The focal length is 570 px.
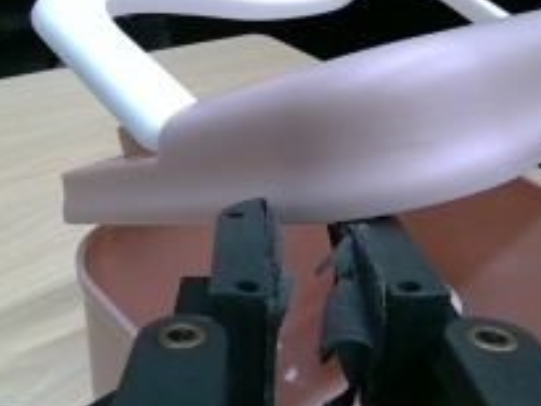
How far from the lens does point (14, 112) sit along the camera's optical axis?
0.530 meters

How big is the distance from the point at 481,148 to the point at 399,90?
0.017 meters

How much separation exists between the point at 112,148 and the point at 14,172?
0.086 metres

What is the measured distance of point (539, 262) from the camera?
305 millimetres

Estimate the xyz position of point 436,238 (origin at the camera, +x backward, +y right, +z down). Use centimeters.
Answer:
(-34.9, 10.0, 2.2)

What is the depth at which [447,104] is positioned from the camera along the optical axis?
0.095m

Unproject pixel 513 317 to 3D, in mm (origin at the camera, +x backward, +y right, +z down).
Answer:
(-325, 137, 65)

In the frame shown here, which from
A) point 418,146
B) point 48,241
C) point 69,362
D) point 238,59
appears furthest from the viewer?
point 238,59

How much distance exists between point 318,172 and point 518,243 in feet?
0.811

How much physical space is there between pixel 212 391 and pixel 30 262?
34.6 cm

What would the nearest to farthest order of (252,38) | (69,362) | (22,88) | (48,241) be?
(69,362)
(48,241)
(22,88)
(252,38)

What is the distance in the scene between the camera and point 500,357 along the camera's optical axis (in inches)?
2.66

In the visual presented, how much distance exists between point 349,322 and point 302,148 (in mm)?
33

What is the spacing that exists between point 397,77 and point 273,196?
0.112ft

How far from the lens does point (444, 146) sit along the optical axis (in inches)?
3.72

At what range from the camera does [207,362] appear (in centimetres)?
6.5

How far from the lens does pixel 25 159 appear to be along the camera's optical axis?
47.0 cm

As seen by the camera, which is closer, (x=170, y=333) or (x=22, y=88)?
(x=170, y=333)

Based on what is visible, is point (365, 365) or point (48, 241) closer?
point (365, 365)

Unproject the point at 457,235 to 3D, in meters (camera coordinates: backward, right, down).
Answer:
(-0.338, 0.109, 0.019)

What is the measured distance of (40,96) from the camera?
56.5 cm

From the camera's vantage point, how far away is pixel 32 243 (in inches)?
15.18

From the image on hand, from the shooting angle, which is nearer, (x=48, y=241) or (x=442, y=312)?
(x=442, y=312)
